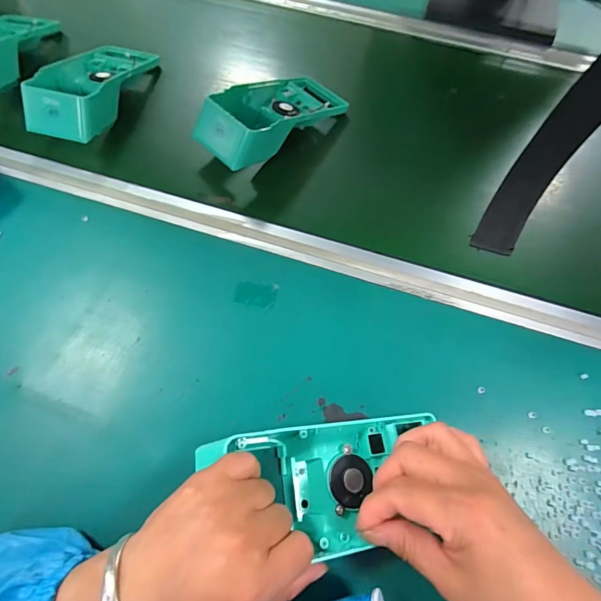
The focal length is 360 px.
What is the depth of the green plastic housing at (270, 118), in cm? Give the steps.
Edge pixels: (208, 151), (320, 83)
Physical size ≈ 15.4 cm
Size in pixels = sqrt((320 - 208)^2 + (151 - 83)^2) = 131 px
Depth = focal length * physical size / size in pixels = 360 * 15.4 / 131 = 42.3 cm
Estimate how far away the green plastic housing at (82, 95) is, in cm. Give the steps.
Edge pixels: (23, 111), (159, 62)
Physical size ≈ 17.6 cm
Size in pixels = sqrt((159 - 23)^2 + (111 - 62)^2) = 145 px
Depth = focal length * physical size / size in pixels = 360 * 17.6 / 145 = 43.7 cm
